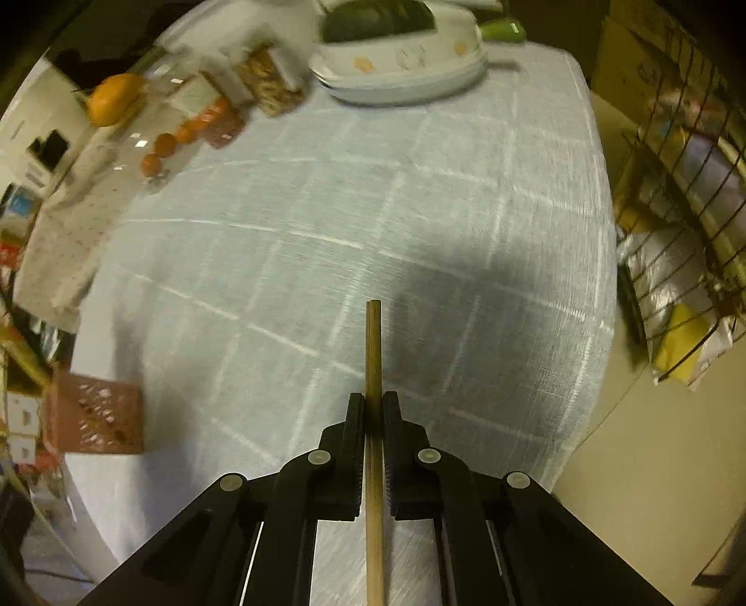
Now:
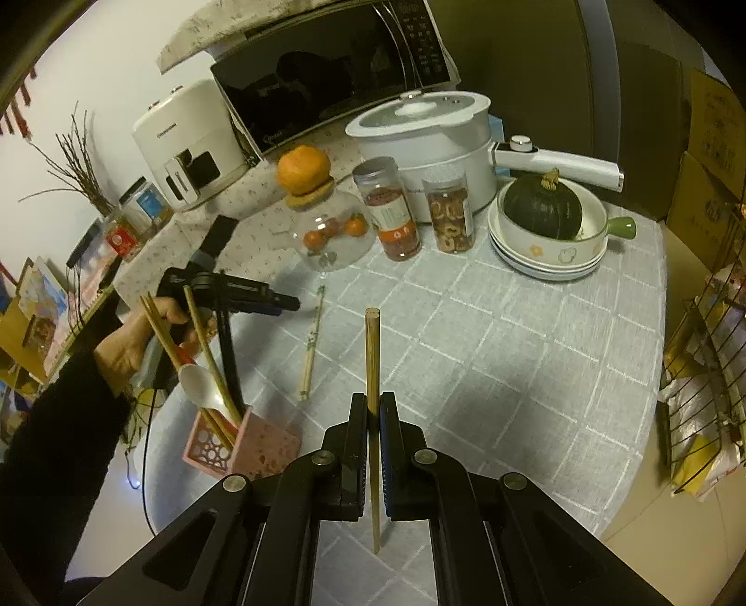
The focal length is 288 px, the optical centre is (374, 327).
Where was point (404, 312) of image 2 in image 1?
[219, 196]
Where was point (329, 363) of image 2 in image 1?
[153, 287]
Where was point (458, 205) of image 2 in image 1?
[264, 56]
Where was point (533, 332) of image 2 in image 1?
[378, 163]
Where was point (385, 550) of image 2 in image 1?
hidden
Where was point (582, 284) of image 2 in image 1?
[455, 101]
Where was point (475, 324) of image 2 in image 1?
[296, 177]
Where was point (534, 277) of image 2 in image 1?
[382, 106]
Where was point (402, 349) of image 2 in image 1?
[212, 239]
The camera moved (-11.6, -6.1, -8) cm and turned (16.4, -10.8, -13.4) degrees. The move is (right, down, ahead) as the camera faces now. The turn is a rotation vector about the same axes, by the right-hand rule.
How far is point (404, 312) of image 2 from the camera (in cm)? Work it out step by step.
In image 1: (219, 196)
Lens distortion: too large to triangulate
Depth by eye: about 36.2 cm
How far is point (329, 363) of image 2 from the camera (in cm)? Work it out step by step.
In image 1: (153, 287)
Lens distortion: too large to triangulate
Depth by eye: about 35.5 cm
